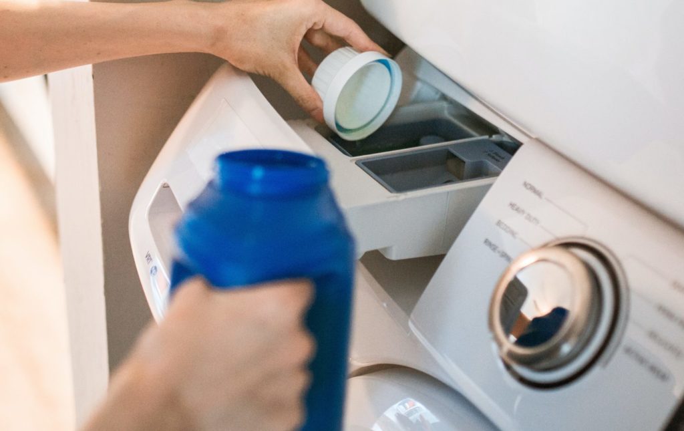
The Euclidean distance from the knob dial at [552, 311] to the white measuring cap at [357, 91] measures 245 mm.
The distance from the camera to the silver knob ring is 529 mm.
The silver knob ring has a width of 64 mm.
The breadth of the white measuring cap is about 60 mm.
